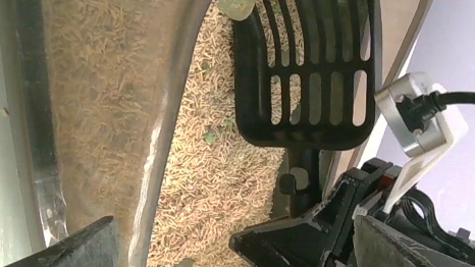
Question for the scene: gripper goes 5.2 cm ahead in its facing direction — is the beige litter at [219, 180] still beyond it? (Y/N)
Y
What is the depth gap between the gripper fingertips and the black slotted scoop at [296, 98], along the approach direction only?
133 mm
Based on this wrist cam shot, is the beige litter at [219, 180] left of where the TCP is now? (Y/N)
Y
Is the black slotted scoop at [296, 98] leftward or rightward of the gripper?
right
